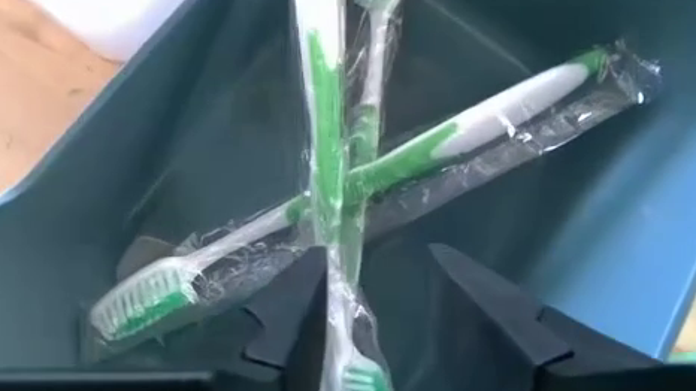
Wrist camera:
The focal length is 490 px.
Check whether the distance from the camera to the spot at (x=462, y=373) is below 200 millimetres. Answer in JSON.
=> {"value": true}
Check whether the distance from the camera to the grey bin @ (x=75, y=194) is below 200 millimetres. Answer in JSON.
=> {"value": true}
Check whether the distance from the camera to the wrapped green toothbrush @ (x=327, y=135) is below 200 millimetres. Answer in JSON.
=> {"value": true}
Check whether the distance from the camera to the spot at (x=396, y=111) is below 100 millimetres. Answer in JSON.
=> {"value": false}
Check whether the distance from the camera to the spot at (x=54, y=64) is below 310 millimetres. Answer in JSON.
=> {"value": true}
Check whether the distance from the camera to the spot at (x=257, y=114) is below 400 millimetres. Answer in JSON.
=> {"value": true}
